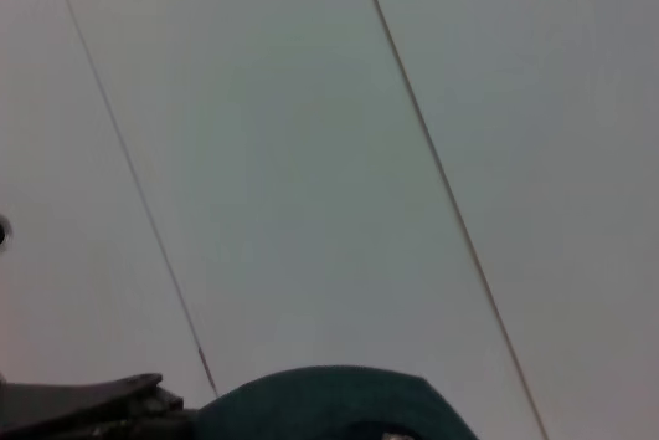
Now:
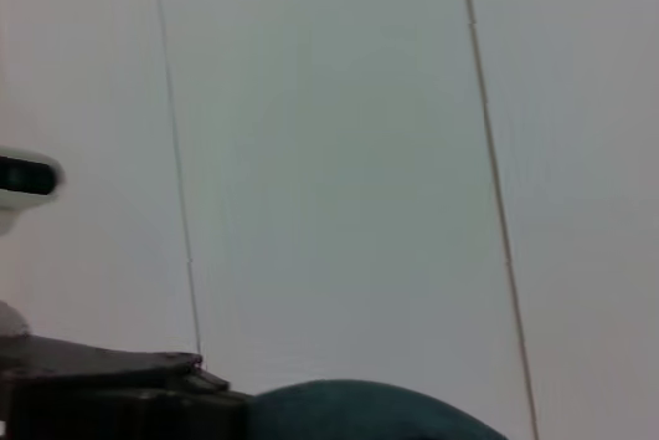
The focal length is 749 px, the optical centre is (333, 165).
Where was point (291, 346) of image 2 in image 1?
[284, 325]
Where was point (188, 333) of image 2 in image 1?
[188, 333]
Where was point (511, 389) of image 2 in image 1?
[487, 323]
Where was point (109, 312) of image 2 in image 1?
[112, 328]
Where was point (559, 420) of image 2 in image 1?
[534, 342]
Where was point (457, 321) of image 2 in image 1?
[426, 271]
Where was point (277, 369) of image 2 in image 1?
[276, 349]
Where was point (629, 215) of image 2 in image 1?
[556, 142]
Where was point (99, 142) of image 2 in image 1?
[64, 170]
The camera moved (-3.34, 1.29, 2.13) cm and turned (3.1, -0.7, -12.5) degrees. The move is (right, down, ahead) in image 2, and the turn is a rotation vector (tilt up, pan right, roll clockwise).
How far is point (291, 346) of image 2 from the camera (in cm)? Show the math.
Same point in image 1: (284, 325)
Lens distortion: small
Without the rotation = (284, 325) rotated by (-3.1, 0.7, 12.5) degrees = (254, 354)
Shift in x = 254 - 291 = -37 px
Pixels from centre = 254 - 333 = -79 px
Depth = (focal length * move right - pixels from centre * move ahead) / shift = (749 * (-3.34) - (-79) * 2.13) / (-37) = (-2501.66 - (-168.27)) / (-37) = -2333.39 / (-37) = 63.1 cm
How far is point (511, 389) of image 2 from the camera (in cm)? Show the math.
Same point in image 1: (487, 323)
Lens distortion: small
Without the rotation = (487, 323) rotated by (-3.1, 0.7, 12.5) degrees = (456, 397)
Shift in x = 456 - 511 = -55 px
Pixels from centre = 456 - 333 = 123 px
Depth = (focal length * move right - pixels from centre * move ahead) / shift = (749 * (-3.34) - 123 * 2.13) / (-55) = (-2501.66 - 261.99) / (-55) = -2763.65 / (-55) = 50.2 cm
